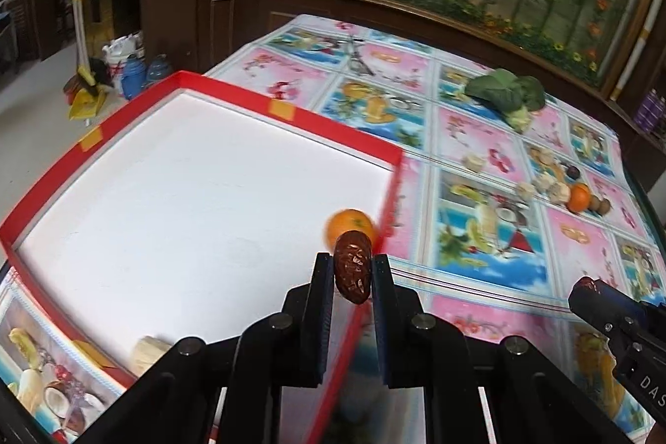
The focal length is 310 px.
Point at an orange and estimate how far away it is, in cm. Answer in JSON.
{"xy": [348, 222], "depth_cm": 19.3}
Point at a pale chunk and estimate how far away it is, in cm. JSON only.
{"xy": [149, 349], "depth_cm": 11.1}
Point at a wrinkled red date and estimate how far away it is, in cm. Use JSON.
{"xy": [352, 267], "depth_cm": 10.9}
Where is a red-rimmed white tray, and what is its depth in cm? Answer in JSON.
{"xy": [107, 141], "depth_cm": 20.5}
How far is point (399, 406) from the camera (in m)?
0.142
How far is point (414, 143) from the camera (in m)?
0.328
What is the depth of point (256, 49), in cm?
40.3
